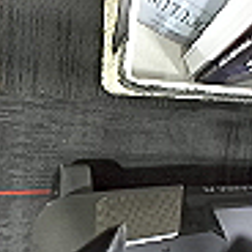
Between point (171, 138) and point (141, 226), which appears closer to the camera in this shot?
point (141, 226)

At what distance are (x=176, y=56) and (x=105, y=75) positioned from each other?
0.163 metres

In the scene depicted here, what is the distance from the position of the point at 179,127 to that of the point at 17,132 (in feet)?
1.123

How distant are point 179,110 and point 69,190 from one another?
30.5 cm

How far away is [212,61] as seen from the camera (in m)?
0.448

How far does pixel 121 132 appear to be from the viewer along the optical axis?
54.5 cm

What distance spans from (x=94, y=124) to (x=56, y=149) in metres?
0.091

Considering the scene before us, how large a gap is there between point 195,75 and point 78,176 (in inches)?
12.36

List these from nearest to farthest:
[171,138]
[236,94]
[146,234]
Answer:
[146,234], [236,94], [171,138]

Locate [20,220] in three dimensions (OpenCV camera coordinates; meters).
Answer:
(-0.209, 0.190, 0.515)

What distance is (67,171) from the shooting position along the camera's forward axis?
0.435 meters

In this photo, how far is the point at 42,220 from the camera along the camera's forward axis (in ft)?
1.125

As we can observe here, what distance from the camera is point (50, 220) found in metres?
0.332

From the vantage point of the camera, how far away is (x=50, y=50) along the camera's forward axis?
0.486 meters

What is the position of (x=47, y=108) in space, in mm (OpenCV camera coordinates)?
(-149, -34, 500)

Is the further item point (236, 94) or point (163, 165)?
point (163, 165)

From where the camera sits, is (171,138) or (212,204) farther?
(171,138)

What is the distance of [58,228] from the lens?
313 mm

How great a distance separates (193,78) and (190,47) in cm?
6.4

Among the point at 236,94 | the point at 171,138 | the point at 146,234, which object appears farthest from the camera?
the point at 171,138

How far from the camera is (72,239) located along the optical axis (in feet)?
0.951

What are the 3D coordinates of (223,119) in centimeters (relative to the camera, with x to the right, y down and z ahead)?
(24.9, -1.8, 60.5)

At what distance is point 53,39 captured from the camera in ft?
1.590
